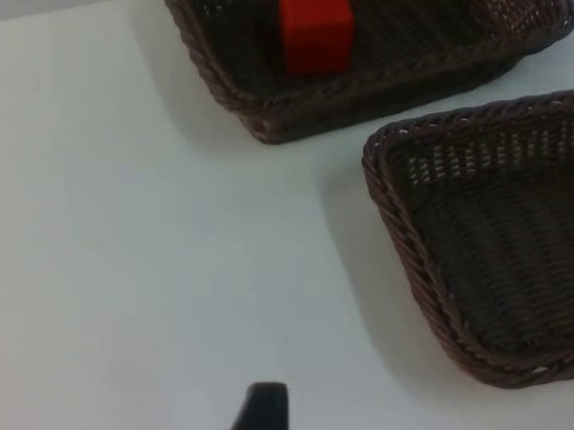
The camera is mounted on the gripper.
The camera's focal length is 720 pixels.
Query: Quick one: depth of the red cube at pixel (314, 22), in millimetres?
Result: ~534mm.
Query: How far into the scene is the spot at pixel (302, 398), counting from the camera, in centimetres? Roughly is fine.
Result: ~44cm.
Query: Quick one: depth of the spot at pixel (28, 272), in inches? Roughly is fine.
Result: ~19in.
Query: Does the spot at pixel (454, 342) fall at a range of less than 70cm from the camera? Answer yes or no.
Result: Yes.
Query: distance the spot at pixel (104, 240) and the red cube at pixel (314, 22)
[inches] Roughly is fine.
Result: ~9in.
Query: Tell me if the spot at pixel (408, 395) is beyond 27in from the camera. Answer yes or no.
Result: No.
